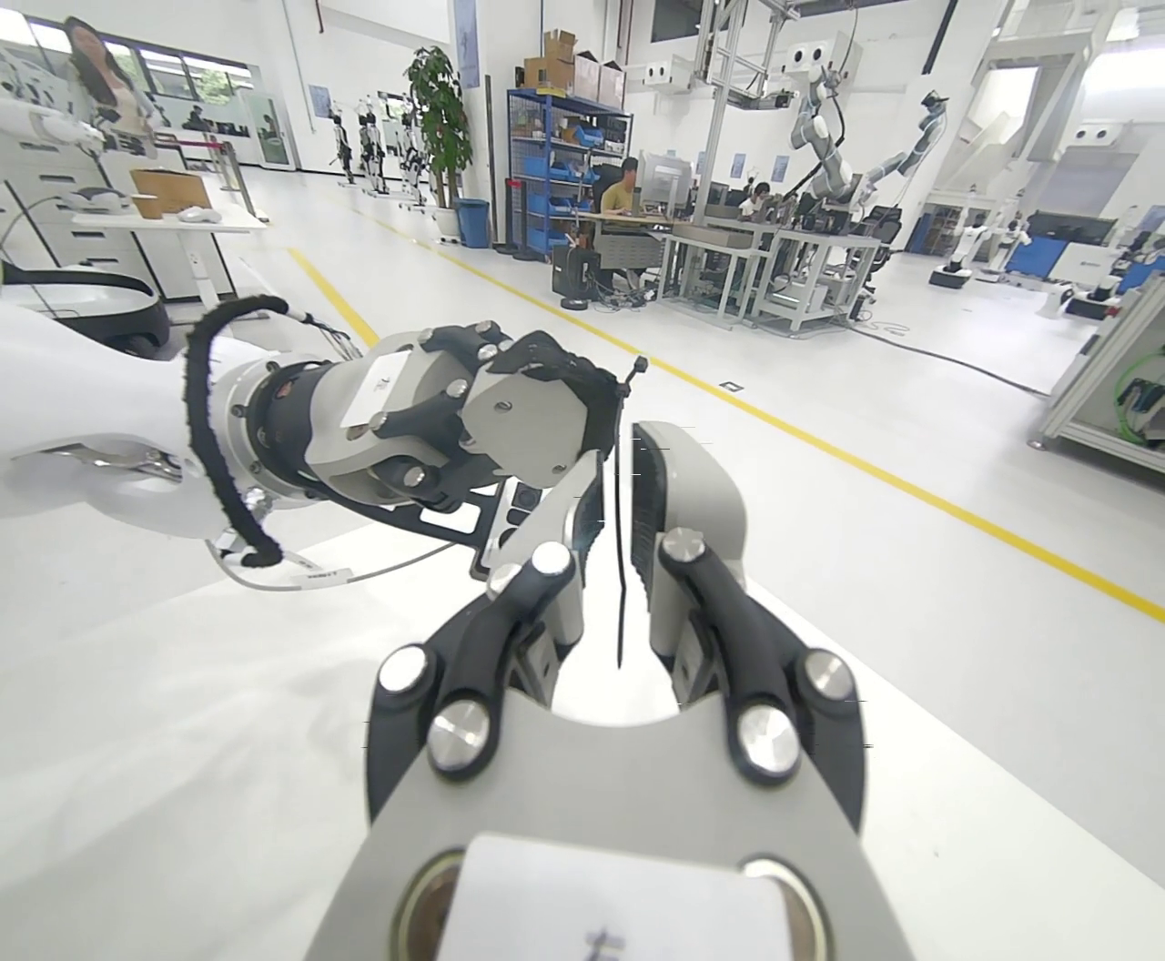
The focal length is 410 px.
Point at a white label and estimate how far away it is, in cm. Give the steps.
Pixel: (528, 899)
Opposite edges: (454, 897), (782, 897)
Apparent span = 782 - 454 = 328 px
True span ≈ 3.4 cm
Depth = focal length · true span / apparent span = 410 · 3.4 / 328 = 4.2 cm
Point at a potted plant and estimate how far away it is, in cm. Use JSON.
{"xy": [434, 85], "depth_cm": 438.5}
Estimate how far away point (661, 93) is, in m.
5.036
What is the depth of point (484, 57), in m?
4.150
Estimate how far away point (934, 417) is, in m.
2.537
